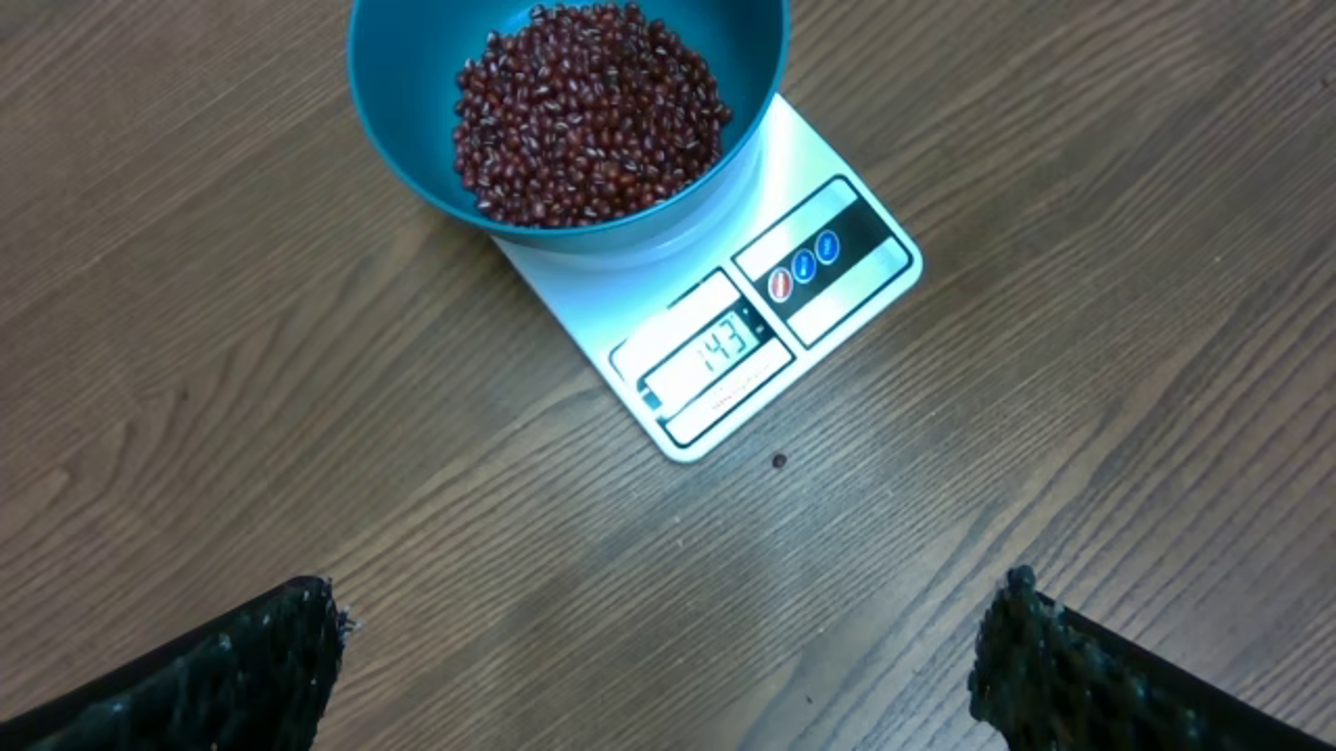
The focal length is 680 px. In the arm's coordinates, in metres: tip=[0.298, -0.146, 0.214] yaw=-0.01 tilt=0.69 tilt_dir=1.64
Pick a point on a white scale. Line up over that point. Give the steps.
White scale: pixel (702, 313)
Going straight down, the gripper lands at: (698, 560)
Gap right in the picture ≈ 0.002 m
Gap up in the picture ≈ 0.110 m
Picture right, in the arm's axes = (cos(yaw), sin(yaw)) = (cos(-0.01), sin(-0.01)) = (1.000, -0.010)
Picture up, in the arm's axes = (-sin(yaw), cos(yaw)) = (0.010, 1.000)
Move = gap right · picture right + gap up · picture up = 0.002 · (1.000, -0.010) + 0.110 · (0.010, 1.000) = (0.003, 0.110) m
New position = tip + move = (0.298, -0.146) + (0.003, 0.110) = (0.301, -0.036) m
Distance to move = √(0.003² + 0.110²) = 0.110 m
Lined up to begin with (within 0.02 m)? 0.110 ≥ 0.02, so no
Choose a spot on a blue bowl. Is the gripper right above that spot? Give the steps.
Blue bowl: pixel (414, 38)
Going straight down, the gripper lands at: (698, 560)
Gap right in the picture ≈ -0.117 m
Gap up in the picture ≈ 0.212 m
Picture right, in the arm's axes = (cos(yaw), sin(yaw)) = (cos(-0.01), sin(-0.01)) = (1.000, -0.010)
Picture up, in the arm's axes = (-sin(yaw), cos(yaw)) = (0.010, 1.000)
Move = gap right · picture right + gap up · picture up = -0.117 · (1.000, -0.010) + 0.212 · (0.010, 1.000) = (-0.115, 0.213) m
New position = tip + move = (0.298, -0.146) + (-0.115, 0.213) = (0.183, 0.067) m
Distance to move = √((-0.115)² + 0.213²) = 0.242 m
Lined up (within 0.02 m)? 0.242 ≥ 0.02, so no
